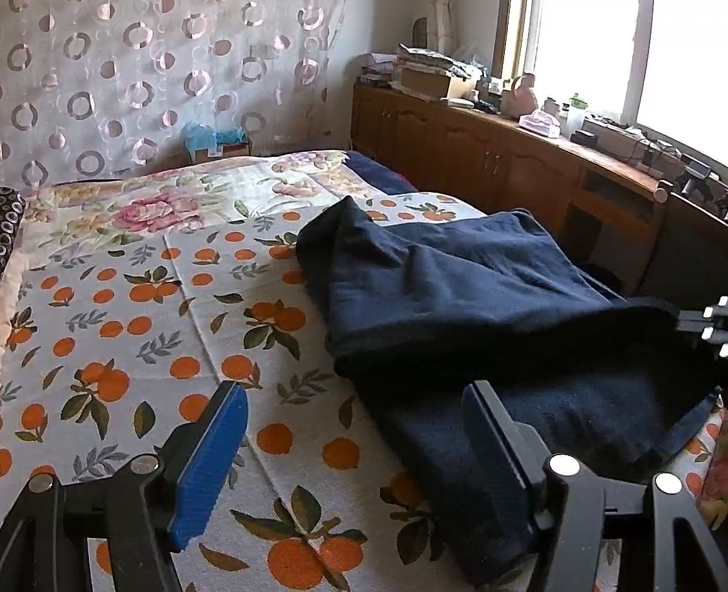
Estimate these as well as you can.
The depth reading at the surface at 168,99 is 1.56 m.
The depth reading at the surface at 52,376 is 0.20 m.
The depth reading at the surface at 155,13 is 1.26 m.
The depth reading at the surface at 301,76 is 1.85 m.
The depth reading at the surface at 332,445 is 0.20 m.
